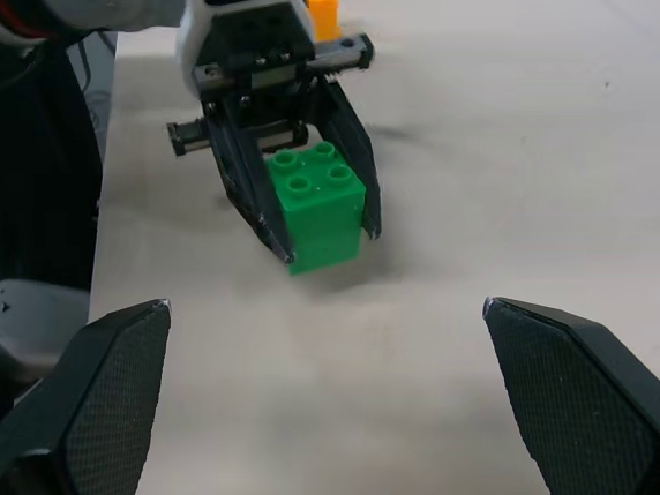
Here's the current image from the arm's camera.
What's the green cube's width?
33 millimeters

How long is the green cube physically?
50 millimeters

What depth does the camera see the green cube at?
176 millimeters

